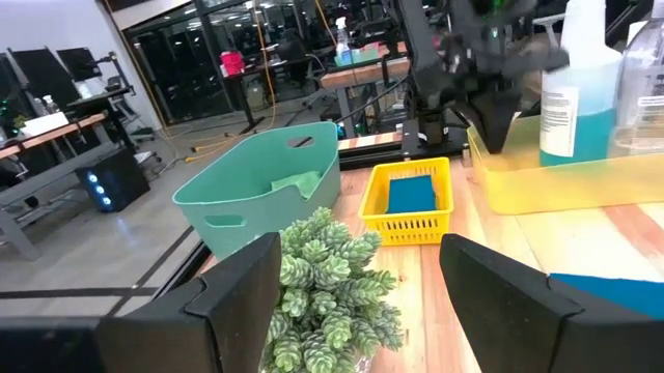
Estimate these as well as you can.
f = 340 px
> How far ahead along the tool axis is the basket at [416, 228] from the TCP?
The basket at [416, 228]: 0.273 m.
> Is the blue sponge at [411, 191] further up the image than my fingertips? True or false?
True.
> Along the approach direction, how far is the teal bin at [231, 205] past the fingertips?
Looks like 0.275 m.
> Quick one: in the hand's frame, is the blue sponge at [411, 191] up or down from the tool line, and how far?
It's 0.115 m down.
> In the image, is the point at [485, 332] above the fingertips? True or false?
False.
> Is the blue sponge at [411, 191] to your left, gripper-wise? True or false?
False.
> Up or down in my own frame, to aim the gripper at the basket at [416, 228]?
In the gripper's own frame, pointing straight at the basket at [416, 228] requires the gripper to move down.
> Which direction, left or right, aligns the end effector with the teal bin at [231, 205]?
It's left for the teal bin at [231, 205].
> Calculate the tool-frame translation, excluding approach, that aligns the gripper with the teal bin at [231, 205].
Move the gripper 0.134 m left and 0.100 m down.
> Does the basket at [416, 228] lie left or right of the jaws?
Easy: right.
